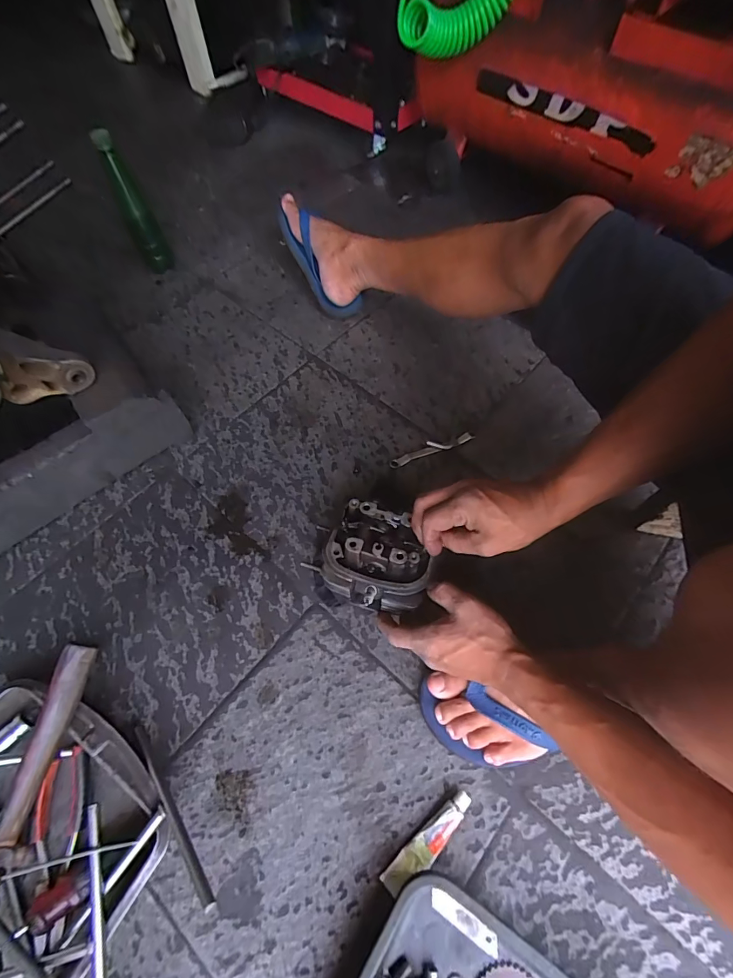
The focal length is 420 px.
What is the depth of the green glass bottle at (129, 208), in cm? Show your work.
Edge pixels: (94, 128), (165, 272)
True span across the line of sight: about 28.9 cm
Apparent span = sqrt((165 - 94)^2 + (272 - 128)^2) = 161 px
Distance = focal length * true span / apparent span = 420 * 28.9 / 161 = 75.4 cm
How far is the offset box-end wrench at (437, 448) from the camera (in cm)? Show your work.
Edge pixels: (390, 463), (472, 435)
True span across the line of sight: about 13.1 cm
Apparent span = sqrt((472 - 390)^2 + (463 - 435)^2) = 87 px
Distance = focal length * true span / apparent span = 420 * 13.1 / 87 = 63.2 cm
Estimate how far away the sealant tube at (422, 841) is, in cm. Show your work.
Edge pixels: (471, 798), (386, 890)
True span across the line of sight: about 12.4 cm
Apparent span = sqrt((471 - 386)^2 + (890 - 798)^2) = 125 px
Distance = focal length * true span / apparent span = 420 * 12.4 / 125 = 41.7 cm
